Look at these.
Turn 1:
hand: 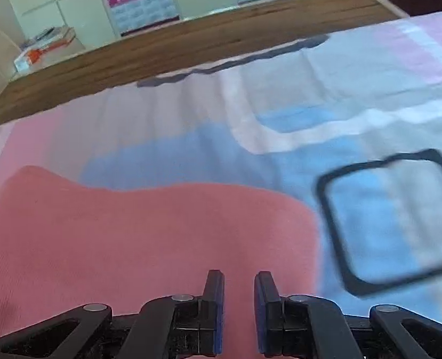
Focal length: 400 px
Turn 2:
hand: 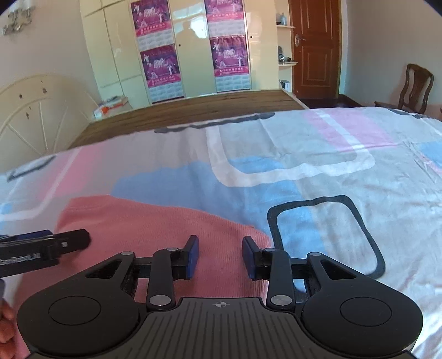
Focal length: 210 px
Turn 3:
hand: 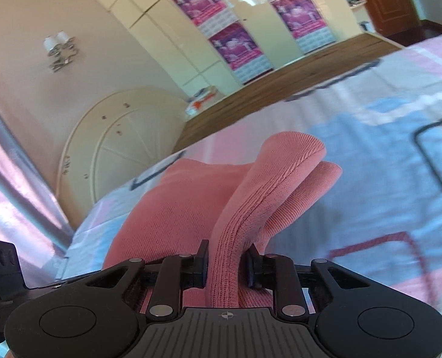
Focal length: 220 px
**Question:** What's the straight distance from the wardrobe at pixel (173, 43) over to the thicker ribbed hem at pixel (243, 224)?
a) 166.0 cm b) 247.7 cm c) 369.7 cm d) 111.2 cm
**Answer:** b)

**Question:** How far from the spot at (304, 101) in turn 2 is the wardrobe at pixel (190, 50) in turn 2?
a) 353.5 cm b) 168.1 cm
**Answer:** b)

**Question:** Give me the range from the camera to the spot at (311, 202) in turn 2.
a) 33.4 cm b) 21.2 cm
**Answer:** b)

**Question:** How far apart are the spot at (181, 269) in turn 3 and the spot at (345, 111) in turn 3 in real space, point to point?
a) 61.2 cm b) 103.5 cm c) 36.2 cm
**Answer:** c)

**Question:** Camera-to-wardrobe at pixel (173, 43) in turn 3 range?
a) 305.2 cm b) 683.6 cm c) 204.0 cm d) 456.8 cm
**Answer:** c)

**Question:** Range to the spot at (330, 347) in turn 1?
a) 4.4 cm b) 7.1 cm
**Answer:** b)

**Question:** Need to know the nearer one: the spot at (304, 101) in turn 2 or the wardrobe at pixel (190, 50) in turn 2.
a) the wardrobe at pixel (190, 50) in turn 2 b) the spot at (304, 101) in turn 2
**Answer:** a)

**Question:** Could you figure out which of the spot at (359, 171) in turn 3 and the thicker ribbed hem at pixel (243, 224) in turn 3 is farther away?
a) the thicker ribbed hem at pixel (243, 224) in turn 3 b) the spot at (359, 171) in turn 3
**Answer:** b)

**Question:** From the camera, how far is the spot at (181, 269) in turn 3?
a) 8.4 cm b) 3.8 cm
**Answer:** a)

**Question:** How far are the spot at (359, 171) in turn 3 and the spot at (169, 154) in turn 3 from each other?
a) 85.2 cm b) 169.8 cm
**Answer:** b)

